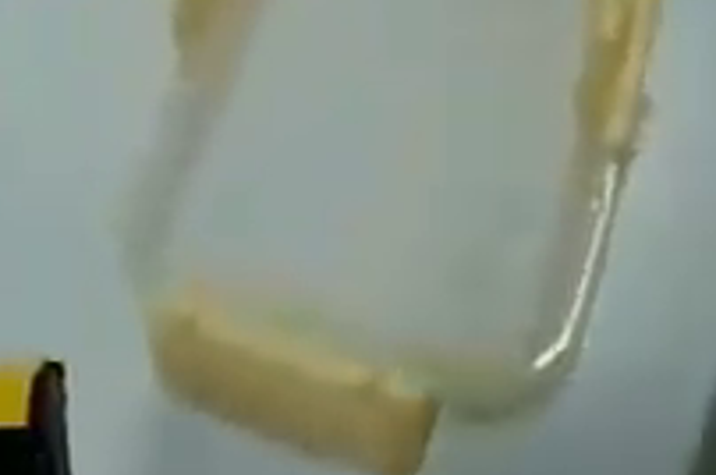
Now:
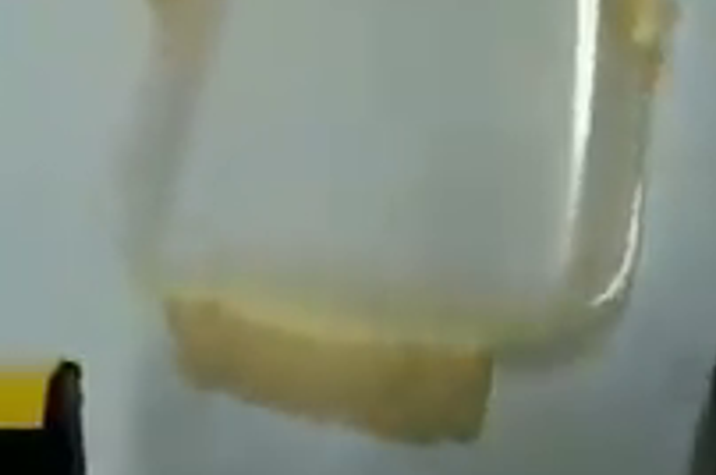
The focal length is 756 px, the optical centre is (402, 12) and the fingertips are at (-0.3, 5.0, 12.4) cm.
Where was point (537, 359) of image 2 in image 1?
[481, 409]
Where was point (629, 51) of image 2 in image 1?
[597, 148]
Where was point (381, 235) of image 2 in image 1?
[364, 279]
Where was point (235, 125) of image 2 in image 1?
[240, 164]
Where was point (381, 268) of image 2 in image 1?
[358, 309]
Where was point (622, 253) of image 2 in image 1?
[563, 329]
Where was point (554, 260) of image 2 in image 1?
[510, 323]
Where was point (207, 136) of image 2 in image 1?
[214, 170]
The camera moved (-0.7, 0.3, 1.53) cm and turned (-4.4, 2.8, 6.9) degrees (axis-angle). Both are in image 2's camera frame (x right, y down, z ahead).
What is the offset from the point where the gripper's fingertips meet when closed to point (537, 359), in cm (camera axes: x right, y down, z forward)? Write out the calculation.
In image 1: (481, 409)
Lens distortion: large, but it has little effect on this depth
With the camera's turn undone = (481, 409) rotated by (4.4, -2.8, -6.9) degrees = (483, 326)
Disparity in x = 483 - 537 = -54 px
Pixels from centre = 483 - 402 = 81 px
Depth = (focal length * move right - pixels from centre * move ahead) / disparity = (756 * (-0.7) - 81 * 1.53) / (-54) = (-529.2 - 123.93) / (-54) = -653.13 / (-54) = 12.1 cm
Right of the camera ≈ 2.4 cm
Down from the camera ≈ 6.1 cm
Offset = (right, down, depth) - fingertips = (2.4, 6.1, 12.1) - (-0.3, 5.0, 12.4) = (2.7, 1.1, -0.3) cm
Between the fingers? maybe
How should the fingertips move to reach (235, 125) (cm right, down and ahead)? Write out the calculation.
In image 1: (240, 164)
Lens distortion: small
With the camera's turn undone = (240, 164) rotated by (4.4, -2.8, -6.9) degrees = (219, 126)
Disparity in x = 219 - 235 = -16 px
Pixels from centre = 219 - 402 = -183 px
Depth = (focal length * move right - pixels from centre * move ahead) / disparity = (756 * (-0.7) - (-183) * 1.53) / (-16) = (-529.2 - (-279.99)) / (-16) = -249.21 / (-16) = 15.6 cm
Right of the camera = (x - centre x) * depth / focal length = (235 - 402) * 15.6 / 756 = -3.4 cm
Down from the camera = (y - centre y) * depth / focal length = (125 - 12) * 15.6 / 756 = 2.3 cm
Offset = (right, down, depth) - fingertips = (-3.4, 2.3, 15.6) - (-0.3, 5.0, 12.4) = (-3.1, -2.7, 3.2) cm
Between the fingers? no
